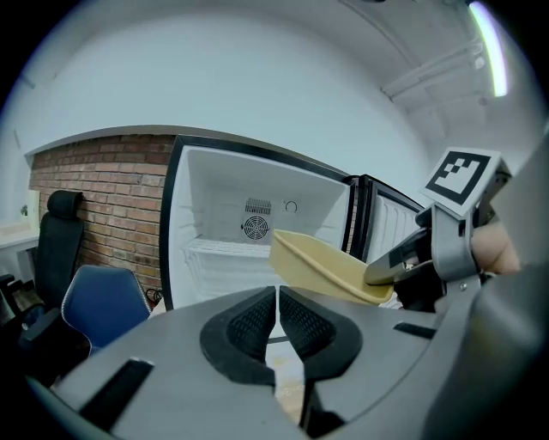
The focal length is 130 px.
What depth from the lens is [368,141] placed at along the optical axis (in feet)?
2.494

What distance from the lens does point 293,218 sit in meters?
0.495

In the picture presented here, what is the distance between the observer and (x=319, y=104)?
1.987 feet

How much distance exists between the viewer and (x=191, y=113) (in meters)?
0.412

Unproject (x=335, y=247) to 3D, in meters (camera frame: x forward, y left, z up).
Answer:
(0.318, -0.155, -0.067)

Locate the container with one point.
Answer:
[322,267]

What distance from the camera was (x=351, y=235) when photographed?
30.5 centimetres

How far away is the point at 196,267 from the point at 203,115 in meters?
0.615

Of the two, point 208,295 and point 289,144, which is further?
point 289,144

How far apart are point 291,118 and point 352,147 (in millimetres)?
452

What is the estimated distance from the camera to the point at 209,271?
1.376 ft

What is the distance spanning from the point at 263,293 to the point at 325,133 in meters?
0.826

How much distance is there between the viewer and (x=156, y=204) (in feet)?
1.688

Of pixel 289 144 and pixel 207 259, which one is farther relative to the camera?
pixel 289 144

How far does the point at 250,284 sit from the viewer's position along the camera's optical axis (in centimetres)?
46.6

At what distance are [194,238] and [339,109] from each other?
3.534 feet

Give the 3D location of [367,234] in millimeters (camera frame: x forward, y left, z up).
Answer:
(259, -208, -29)

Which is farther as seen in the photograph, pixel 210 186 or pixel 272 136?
pixel 272 136
